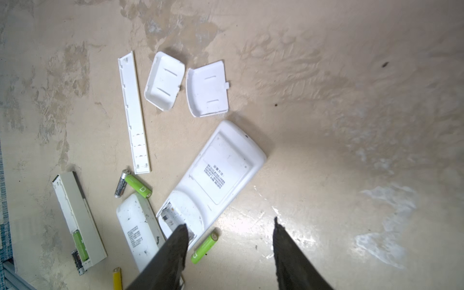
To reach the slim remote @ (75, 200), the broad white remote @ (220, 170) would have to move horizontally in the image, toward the left.
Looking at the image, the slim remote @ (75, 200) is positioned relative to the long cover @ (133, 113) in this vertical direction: down.
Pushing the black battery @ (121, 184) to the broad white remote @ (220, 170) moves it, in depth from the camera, closer
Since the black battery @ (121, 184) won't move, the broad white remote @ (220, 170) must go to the left in the image to meet it.
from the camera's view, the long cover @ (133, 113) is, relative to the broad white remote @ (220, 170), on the left.
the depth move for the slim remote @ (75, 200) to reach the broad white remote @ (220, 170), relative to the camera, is closer
